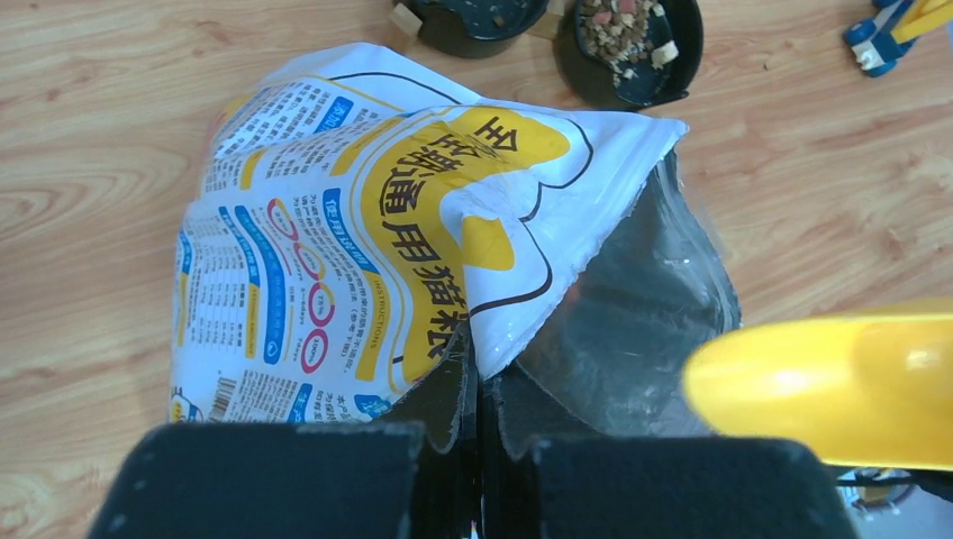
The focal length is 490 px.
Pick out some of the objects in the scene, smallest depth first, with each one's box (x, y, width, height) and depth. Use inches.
yellow plastic scoop: [683, 299, 270, 172]; 6.7 in
black bowl: [555, 0, 149, 110]; 15.8 in

